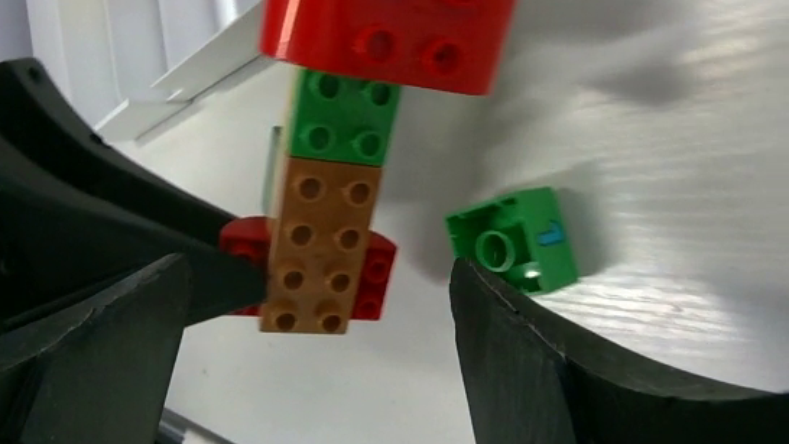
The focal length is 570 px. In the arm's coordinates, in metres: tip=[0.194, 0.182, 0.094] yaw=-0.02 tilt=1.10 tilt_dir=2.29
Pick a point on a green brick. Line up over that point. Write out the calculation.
Green brick: pixel (341, 122)
Going straight down, the gripper lands at: (485, 235)
Offset right in the image ≈ -0.014 m
Offset up in the image ≈ 0.038 m
Image right, in the arm's axes = (cos(yaw), sin(yaw)) = (cos(-0.02), sin(-0.02)) = (1.000, -0.020)
Image up, in the arm's axes = (-sin(yaw), cos(yaw)) = (0.020, 1.000)
Move = offset right * image right + offset up * image up = -0.014 * (1.000, -0.020) + 0.038 * (0.020, 1.000) = (-0.013, 0.038) m
New position = tip + move = (0.194, 0.182) + (-0.013, 0.038) = (0.181, 0.220) m
Length of the move = sqrt((-0.013)^2 + 0.038^2) = 0.040 m
Already lined up (within 0.02 m)? 0.040 >= 0.02, so no
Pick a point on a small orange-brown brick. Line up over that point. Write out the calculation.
Small orange-brown brick: pixel (318, 249)
Going straight down, the gripper lands at: (485, 235)
Offset right in the image ≈ -0.026 m
Offset up in the image ≈ -0.003 m
Image right, in the arm's axes = (cos(yaw), sin(yaw)) = (cos(-0.02), sin(-0.02)) = (1.000, -0.020)
Image up, in the arm's axes = (-sin(yaw), cos(yaw)) = (0.020, 1.000)
Move = offset right * image right + offset up * image up = -0.026 * (1.000, -0.020) + (-0.003) * (0.020, 1.000) = (-0.026, -0.002) m
New position = tip + move = (0.194, 0.182) + (-0.026, -0.002) = (0.168, 0.180) m
Length of the move = sqrt((-0.026)^2 + (-0.002)^2) = 0.026 m
Already lined up (within 0.02 m)? 0.026 >= 0.02, so no
